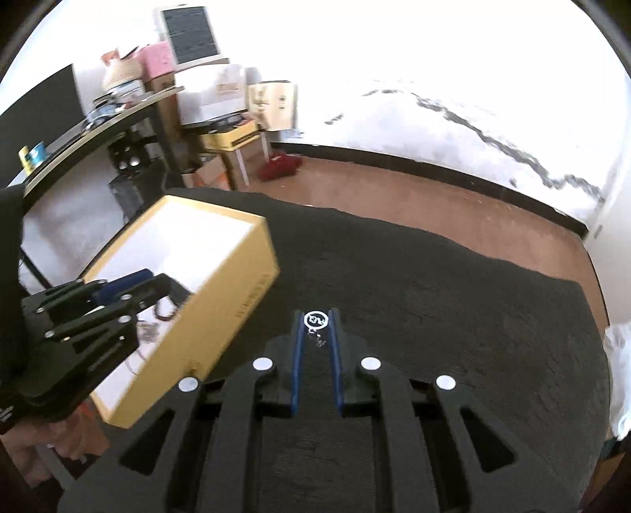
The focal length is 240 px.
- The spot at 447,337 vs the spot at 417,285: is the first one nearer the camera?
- yes
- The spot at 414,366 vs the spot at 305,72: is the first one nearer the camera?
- yes
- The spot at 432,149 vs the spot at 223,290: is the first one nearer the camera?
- no
